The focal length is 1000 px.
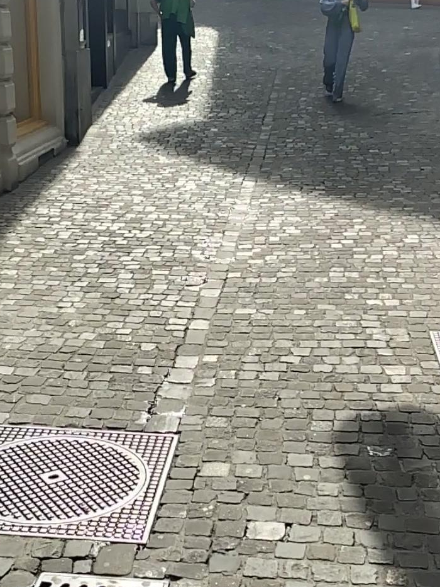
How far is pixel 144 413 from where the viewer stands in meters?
4.08

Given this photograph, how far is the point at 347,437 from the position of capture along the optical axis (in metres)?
3.82

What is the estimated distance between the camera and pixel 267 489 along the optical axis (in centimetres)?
345

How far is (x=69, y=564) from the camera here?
298 centimetres

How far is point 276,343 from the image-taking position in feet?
15.7

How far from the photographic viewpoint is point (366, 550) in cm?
305
